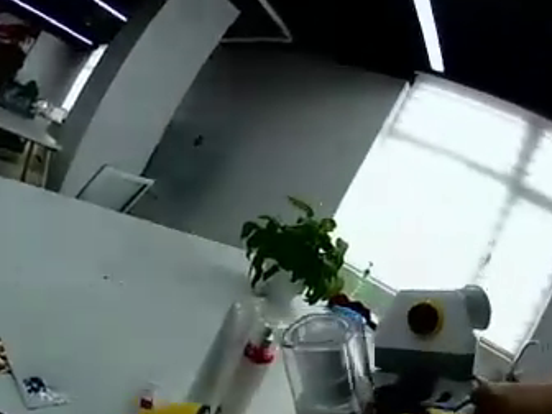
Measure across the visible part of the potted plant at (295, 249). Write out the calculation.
Actual size ≈ 35.8 cm
Opposite edges: (243, 243), (344, 256)
Apparent size = sqrt((344 - 243)^2 + (256 - 243)^2) = 102 px
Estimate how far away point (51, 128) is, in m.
3.48
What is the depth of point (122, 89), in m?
2.30
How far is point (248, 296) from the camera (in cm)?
107.2
